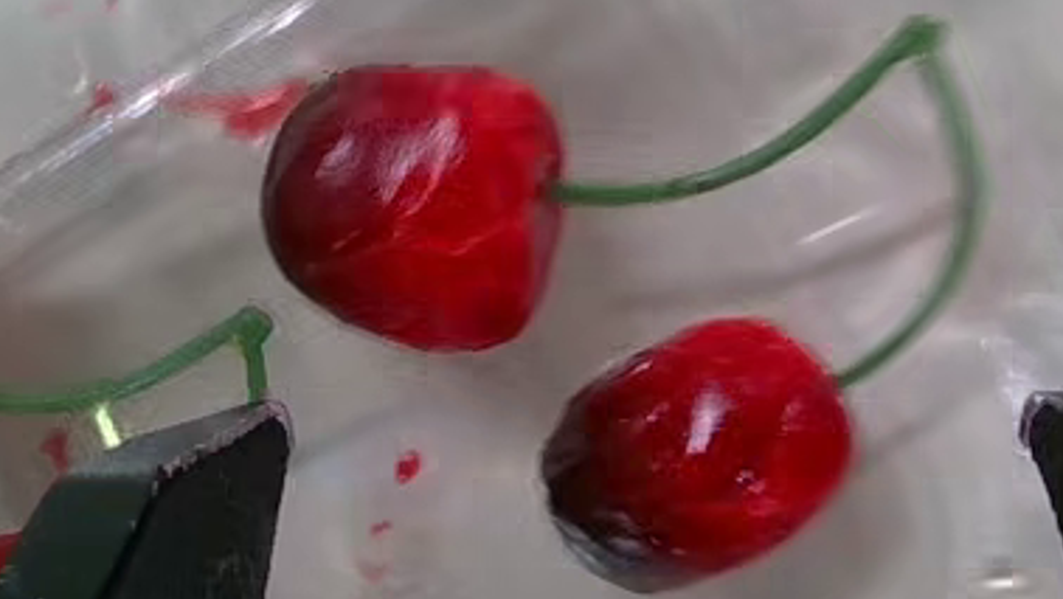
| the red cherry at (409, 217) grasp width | 29 mm. |
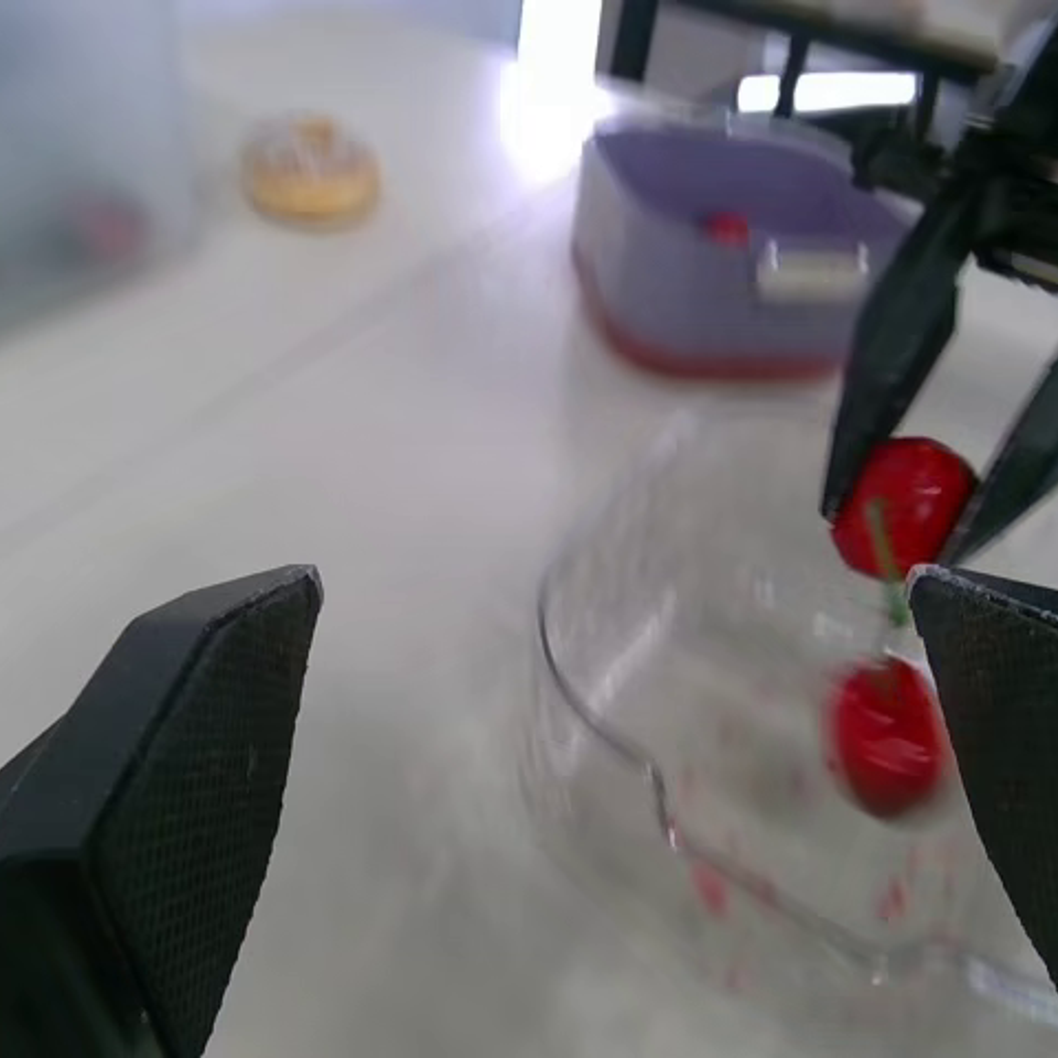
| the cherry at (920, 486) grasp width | 20 mm. |
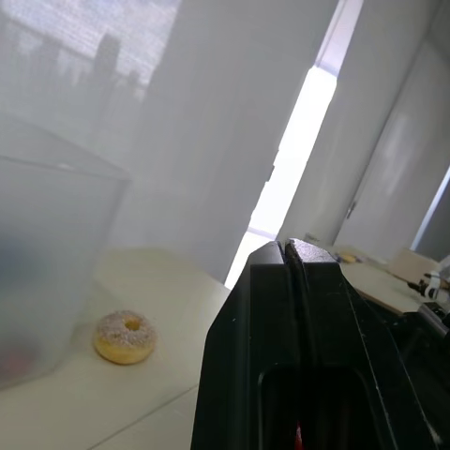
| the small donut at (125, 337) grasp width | 74 mm. |
